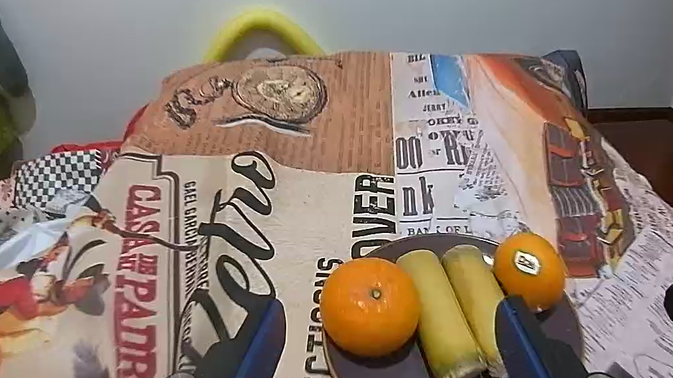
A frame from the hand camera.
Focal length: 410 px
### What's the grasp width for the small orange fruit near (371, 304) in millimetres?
65 millimeters

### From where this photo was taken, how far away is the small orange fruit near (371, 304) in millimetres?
250 millimeters

